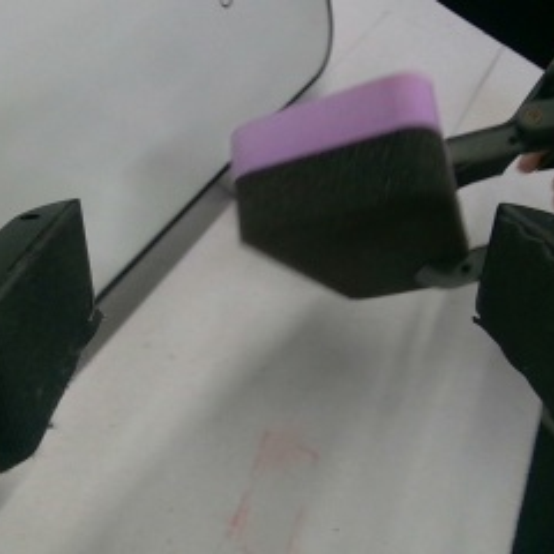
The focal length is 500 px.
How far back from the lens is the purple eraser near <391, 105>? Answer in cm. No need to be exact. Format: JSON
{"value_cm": 13}

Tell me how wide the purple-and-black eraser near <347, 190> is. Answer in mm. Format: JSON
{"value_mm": 59}

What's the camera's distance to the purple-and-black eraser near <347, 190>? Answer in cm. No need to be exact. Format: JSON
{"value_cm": 13}

